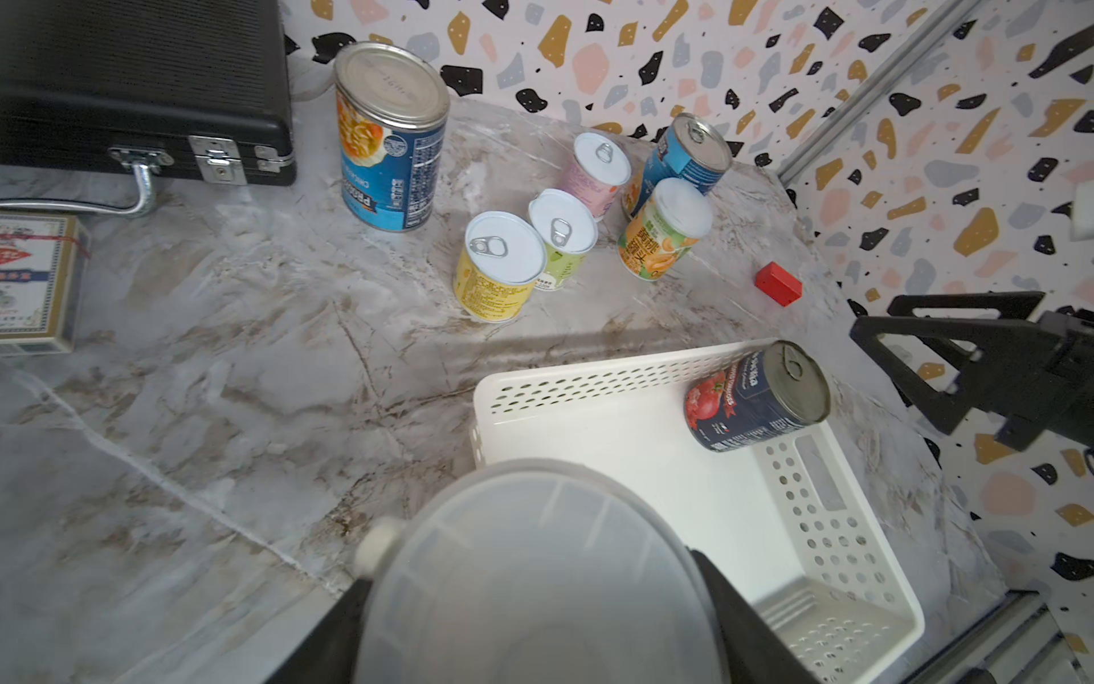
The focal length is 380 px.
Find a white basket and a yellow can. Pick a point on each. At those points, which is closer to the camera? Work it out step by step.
White basket: at (769, 507), depth ~ 40.8 cm
Yellow can: at (503, 257), depth ~ 33.1 cm
Comparison: 33.1 < 40.8
Closer: yellow can
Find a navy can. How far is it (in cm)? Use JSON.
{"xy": [765, 397], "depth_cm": 33.0}
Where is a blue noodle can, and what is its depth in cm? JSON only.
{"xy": [689, 155], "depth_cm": 42.9}
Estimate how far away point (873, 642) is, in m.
0.305
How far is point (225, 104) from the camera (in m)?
0.286
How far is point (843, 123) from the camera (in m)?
0.696
